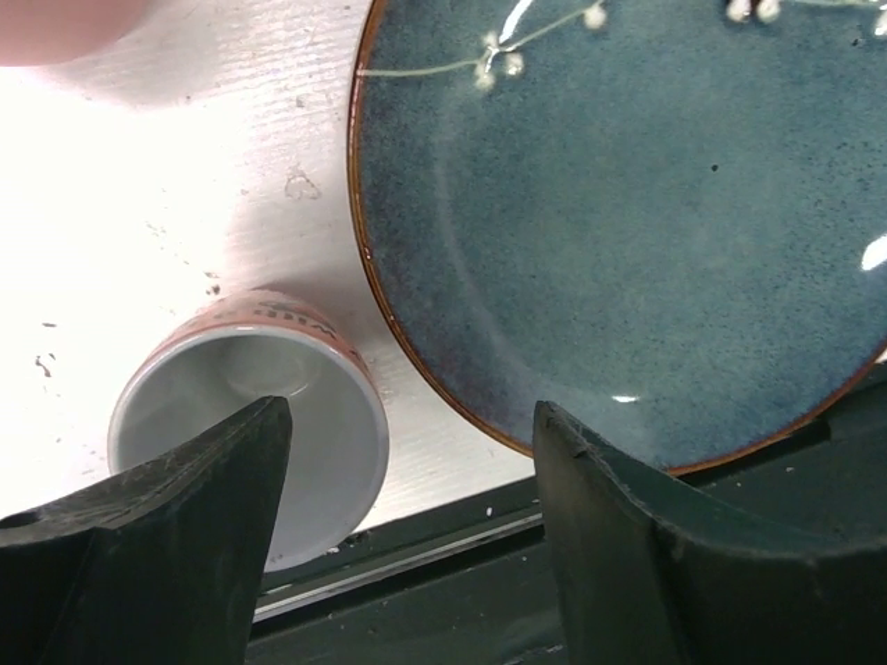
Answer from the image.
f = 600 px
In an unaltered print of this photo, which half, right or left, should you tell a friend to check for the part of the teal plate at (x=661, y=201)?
right
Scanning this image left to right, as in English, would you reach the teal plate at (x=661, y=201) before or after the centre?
after
